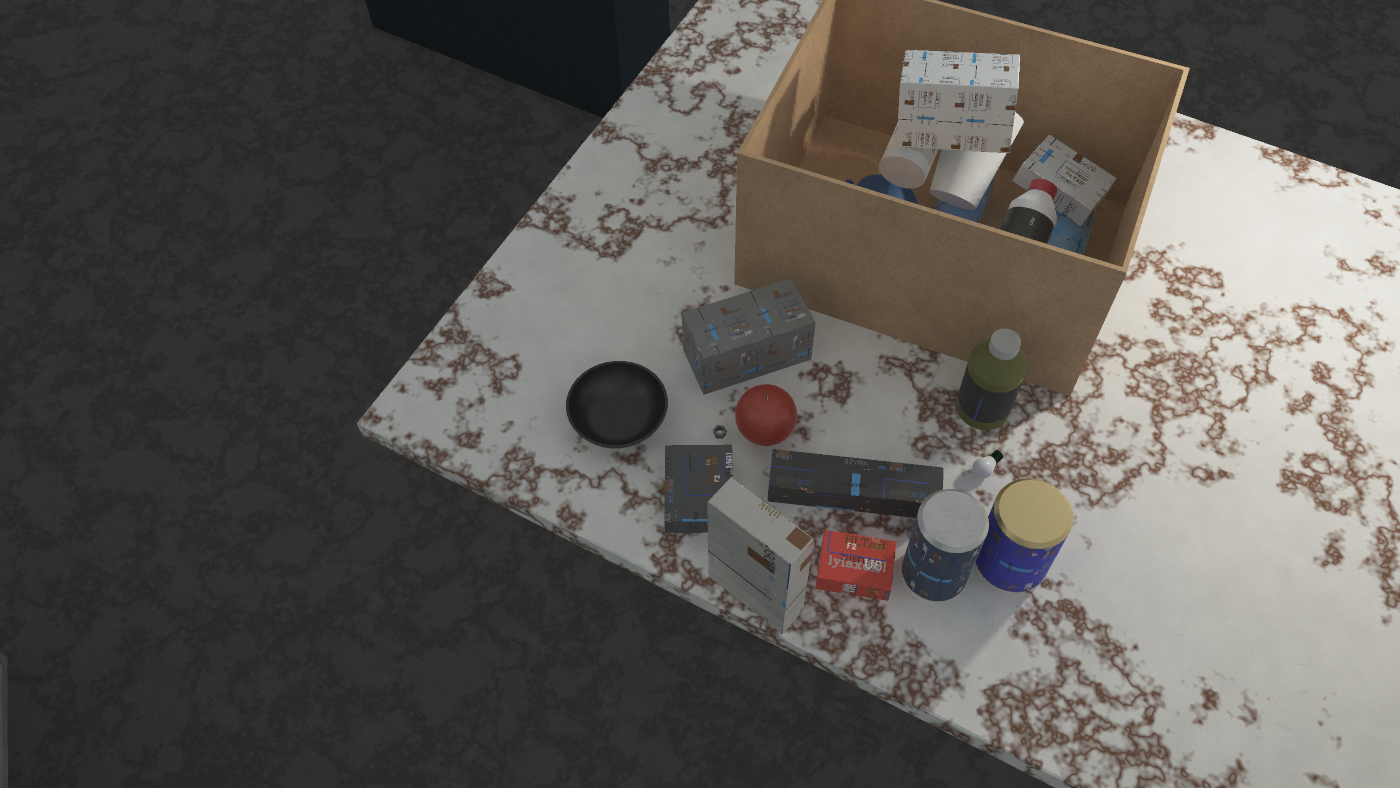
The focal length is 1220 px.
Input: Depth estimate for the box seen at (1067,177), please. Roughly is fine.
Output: About 1.4m from the camera.
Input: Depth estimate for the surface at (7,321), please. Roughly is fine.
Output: About 2.4m from the camera.
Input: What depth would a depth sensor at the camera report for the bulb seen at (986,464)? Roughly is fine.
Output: 1.3m from the camera.
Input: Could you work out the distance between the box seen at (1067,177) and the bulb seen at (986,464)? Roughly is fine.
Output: Roughly 0.4m in a straight line.
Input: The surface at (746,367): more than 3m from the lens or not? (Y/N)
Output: N
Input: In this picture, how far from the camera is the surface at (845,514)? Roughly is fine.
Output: Close to 1.3m.
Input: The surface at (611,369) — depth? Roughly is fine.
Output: It's about 1.3m away.
